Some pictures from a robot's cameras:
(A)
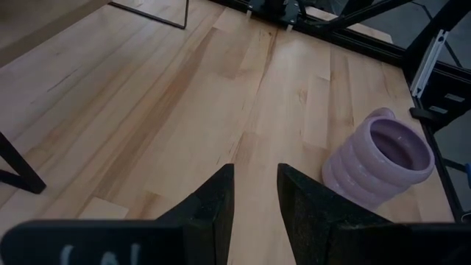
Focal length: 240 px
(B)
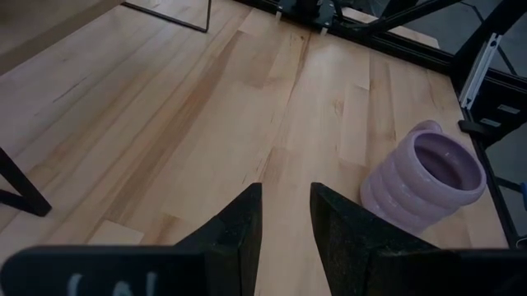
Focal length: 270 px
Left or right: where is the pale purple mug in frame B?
right
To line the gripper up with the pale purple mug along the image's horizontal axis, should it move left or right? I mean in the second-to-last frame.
right
